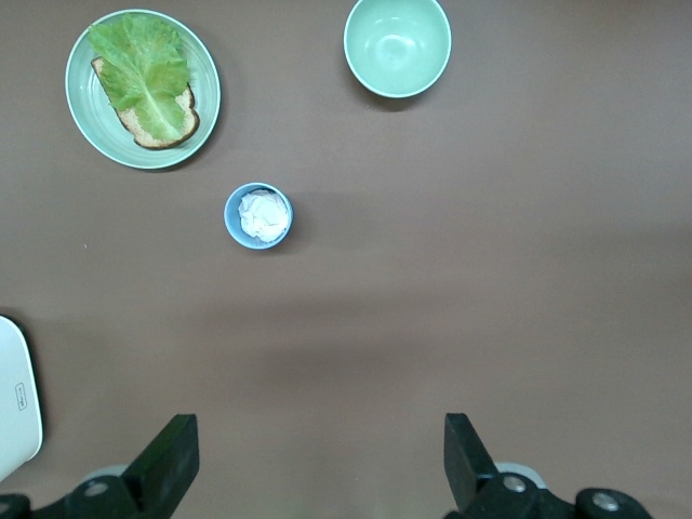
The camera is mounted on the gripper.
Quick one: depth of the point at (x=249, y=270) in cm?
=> 60.9cm
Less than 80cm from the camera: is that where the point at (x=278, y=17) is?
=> yes
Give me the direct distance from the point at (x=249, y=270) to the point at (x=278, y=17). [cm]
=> 34.8cm
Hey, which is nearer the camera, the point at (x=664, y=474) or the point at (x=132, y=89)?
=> the point at (x=132, y=89)
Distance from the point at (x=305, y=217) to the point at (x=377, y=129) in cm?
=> 16.0cm
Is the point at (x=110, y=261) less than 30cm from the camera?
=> no
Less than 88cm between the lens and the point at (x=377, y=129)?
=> yes
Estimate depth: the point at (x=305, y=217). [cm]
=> 60.0cm
